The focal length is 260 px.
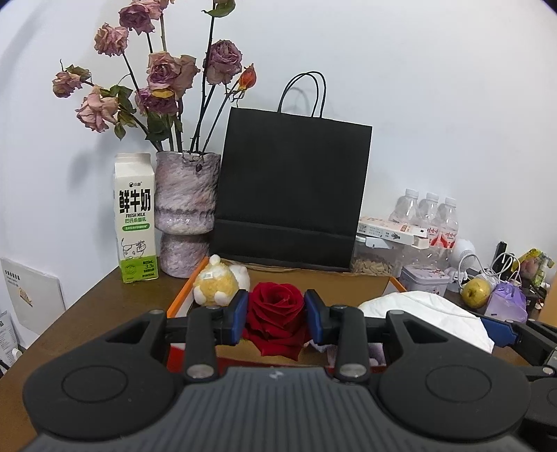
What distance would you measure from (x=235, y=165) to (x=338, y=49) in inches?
14.10

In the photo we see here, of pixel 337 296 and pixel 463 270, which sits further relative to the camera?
pixel 463 270

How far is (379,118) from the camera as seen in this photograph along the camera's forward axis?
505mm

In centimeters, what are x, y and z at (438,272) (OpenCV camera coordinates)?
(35.7, 8.9, 49.0)

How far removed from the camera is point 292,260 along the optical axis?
46.6 cm

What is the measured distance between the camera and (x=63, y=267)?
1.939ft

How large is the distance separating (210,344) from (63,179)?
742 mm

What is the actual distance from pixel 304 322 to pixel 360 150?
0.355 meters

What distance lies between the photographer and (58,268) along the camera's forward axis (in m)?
0.592

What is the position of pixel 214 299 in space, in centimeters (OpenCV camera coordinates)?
(-7.5, 8.1, 30.0)

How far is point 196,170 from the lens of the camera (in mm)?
417

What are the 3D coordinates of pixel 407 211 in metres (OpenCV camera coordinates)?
(0.296, -0.045, 0.535)

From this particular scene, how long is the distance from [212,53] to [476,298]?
0.676 meters

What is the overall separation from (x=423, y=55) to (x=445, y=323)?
63.5 centimetres

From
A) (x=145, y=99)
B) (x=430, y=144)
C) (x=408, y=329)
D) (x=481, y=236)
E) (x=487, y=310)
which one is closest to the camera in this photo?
(x=408, y=329)

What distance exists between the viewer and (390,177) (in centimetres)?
54.0

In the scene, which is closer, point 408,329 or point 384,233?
point 408,329

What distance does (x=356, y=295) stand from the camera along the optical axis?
1.420ft

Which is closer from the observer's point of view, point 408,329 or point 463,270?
point 408,329

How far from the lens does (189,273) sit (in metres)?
0.476

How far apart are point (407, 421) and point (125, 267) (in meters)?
0.479

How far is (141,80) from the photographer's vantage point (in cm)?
46.5

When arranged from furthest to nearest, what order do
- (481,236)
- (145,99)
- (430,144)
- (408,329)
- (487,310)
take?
1. (481,236)
2. (430,144)
3. (487,310)
4. (145,99)
5. (408,329)
